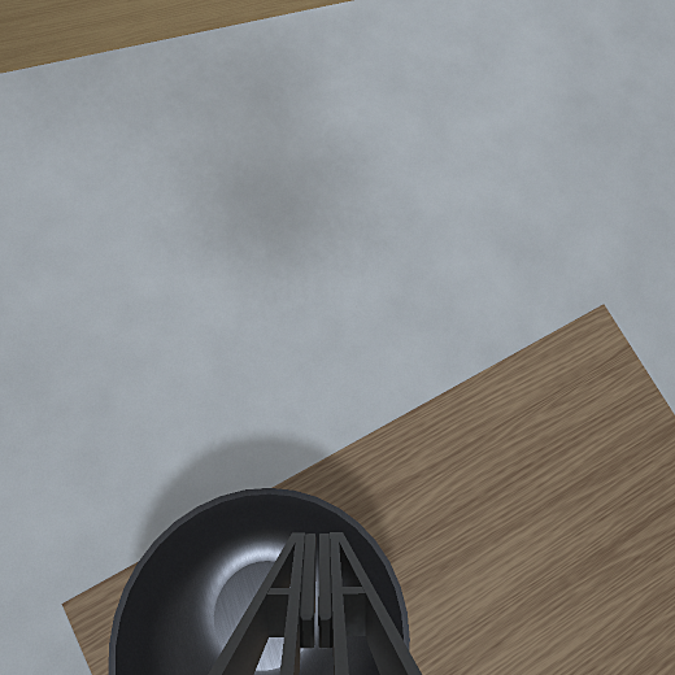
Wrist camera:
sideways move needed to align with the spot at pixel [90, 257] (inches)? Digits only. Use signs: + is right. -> -5.6
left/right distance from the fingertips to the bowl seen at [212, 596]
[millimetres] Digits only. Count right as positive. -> -59
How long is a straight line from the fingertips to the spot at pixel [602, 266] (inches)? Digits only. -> 12.5
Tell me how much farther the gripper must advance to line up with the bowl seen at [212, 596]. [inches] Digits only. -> 5.6
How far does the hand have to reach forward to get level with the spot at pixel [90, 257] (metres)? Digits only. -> 0.206
